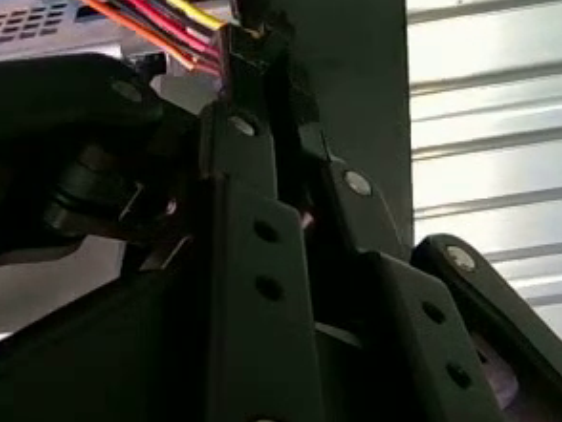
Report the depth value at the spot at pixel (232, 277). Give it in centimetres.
Roughly 8.3 centimetres.

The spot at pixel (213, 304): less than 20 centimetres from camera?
yes

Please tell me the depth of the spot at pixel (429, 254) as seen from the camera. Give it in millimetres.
I'd estimate 121 millimetres.

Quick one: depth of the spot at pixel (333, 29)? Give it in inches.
I'd say 6.6 inches.

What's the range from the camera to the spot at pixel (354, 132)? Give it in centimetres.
Approximately 18.6 centimetres.

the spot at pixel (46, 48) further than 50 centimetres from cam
no

